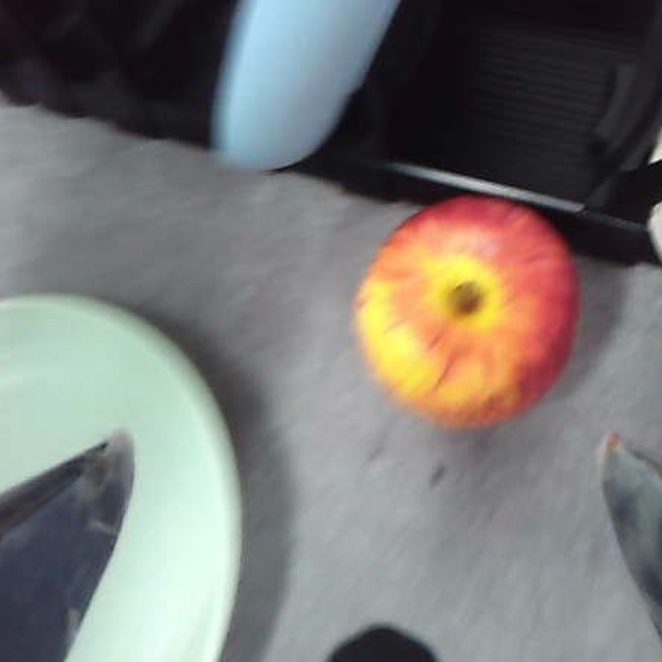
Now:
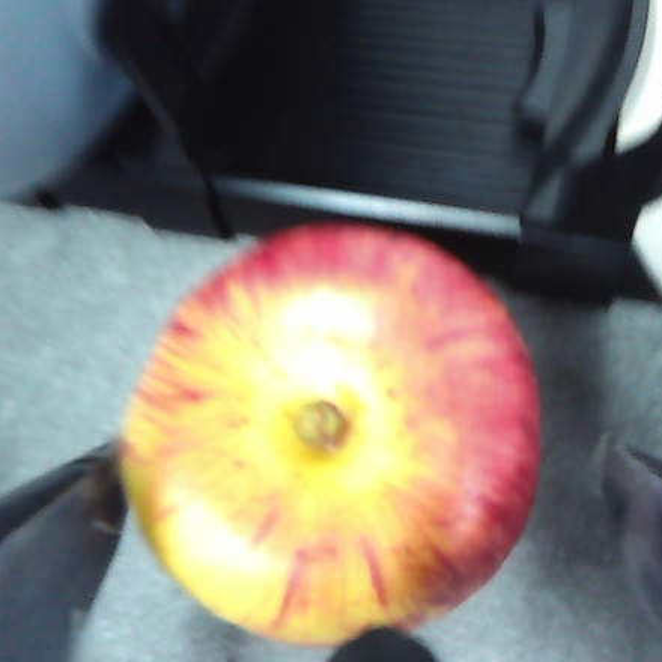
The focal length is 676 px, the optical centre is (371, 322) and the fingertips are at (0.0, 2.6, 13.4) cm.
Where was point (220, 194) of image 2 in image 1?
[397, 173]
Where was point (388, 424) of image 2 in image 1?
[502, 296]
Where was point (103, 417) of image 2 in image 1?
[305, 303]
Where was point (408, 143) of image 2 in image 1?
[517, 150]
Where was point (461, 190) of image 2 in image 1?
[548, 183]
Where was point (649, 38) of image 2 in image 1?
out of view
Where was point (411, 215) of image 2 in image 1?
[515, 196]
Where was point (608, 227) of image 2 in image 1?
[636, 217]
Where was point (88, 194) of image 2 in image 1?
[306, 166]
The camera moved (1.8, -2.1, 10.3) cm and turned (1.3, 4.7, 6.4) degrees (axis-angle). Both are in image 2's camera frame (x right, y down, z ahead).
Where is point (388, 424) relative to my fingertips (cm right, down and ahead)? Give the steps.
Same point in image 1: (502, 296)
Lens distortion: small
With the camera's turn undone = (502, 296) rotated by (-1.3, -4.7, -6.4) degrees = (442, 300)
Parallax in y = 300 − 424 = -124 px
Pixels from centre = 300 − 322 = -22 px
Depth = (focal length × move down − pixels from centre × move ahead) ÷ parallax = (676 × (-2.1) − (-22) × 10.3) ÷ (-124) = (-1419.6 − (-226.6)) ÷ (-124) = -1193 ÷ (-124) = 9.6 cm
Right of the camera = (x − centre x) × depth ÷ focal length = (388 − 371) × 9.6 ÷ 676 = 0.2 cm
Down from the camera = (y − centre y) × depth ÷ focal length = (424 − 322) × 9.6 ÷ 676 = 1.4 cm
From the fingertips = (right, down, depth) − fingertips = (0.2, 1.4, 9.6) − (0.0, 2.6, 13.4) = (0.2, -1.2, -3.8) cm
Between the fingers? no
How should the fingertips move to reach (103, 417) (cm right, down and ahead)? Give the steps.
Same point in image 1: (305, 303)
Lens distortion: small
With the camera's turn undone = (305, 303) rotated by (-1.3, -4.7, -6.4) degrees = (248, 329)
Parallax in x = 248 − 103 = 145 px
Pixels from centre = 248 − 371 = -123 px
Depth = (focal length × move right − pixels from centre × move ahead) ÷ parallax = (676 × 1.8 − (-123) × 10.3) ÷ 145 = (1216.8 − (-1266.9)) ÷ 145 = 2483.7 ÷ 145 = 17.1 cm
Right of the camera = (x − centre x) × depth ÷ focal length = (103 − 371) × 17.1 ÷ 676 = -6.8 cm
Down from the camera = (y − centre y) × depth ÷ focal length = (417 − 322) × 17.1 ÷ 676 = 2.4 cm
From the fingertips = (right, down, depth) − fingertips = (-6.8, 2.4, 17.1) − (0.0, 2.6, 13.4) = (-6.8, -0.2, 3.7) cm
Between the fingers? no
